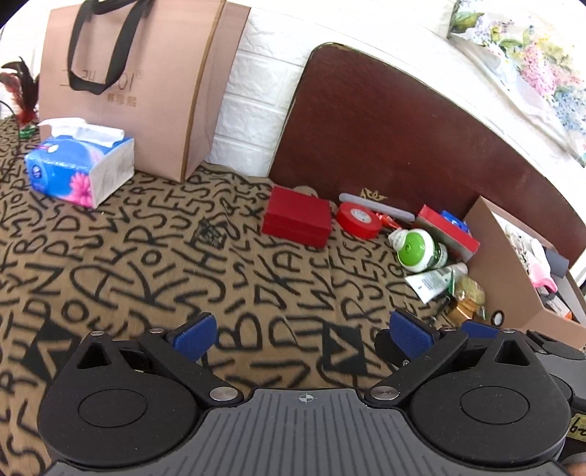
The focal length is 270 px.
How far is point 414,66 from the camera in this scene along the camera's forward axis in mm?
335

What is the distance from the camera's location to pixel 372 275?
1.138 ft

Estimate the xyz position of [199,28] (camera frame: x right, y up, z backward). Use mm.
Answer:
(-119, 249, -215)

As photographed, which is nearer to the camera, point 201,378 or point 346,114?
point 201,378

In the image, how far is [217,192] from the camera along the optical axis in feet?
1.13

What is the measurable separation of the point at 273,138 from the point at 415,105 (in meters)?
0.24

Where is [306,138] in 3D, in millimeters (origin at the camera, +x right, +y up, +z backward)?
(2, 176, -413)

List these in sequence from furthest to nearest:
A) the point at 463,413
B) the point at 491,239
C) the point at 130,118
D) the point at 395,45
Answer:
the point at 491,239
the point at 395,45
the point at 130,118
the point at 463,413

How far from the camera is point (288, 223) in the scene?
325 mm

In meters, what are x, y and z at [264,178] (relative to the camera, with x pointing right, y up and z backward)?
(-0.066, 0.115, -0.437)

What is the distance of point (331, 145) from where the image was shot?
16.36 inches

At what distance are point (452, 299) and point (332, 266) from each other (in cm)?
19.1

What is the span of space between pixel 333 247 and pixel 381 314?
0.361 ft

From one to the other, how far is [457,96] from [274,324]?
0.45m

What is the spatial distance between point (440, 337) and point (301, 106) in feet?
1.27

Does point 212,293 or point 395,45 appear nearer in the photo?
point 212,293

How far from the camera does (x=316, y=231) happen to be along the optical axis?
13.03 inches

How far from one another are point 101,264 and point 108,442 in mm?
241

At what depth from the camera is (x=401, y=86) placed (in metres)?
0.34

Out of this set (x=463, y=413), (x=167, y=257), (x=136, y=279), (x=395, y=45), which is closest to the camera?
(x=463, y=413)

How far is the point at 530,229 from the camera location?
17.63 inches

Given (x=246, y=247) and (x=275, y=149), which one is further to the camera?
(x=275, y=149)

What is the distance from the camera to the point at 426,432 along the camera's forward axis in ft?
0.14
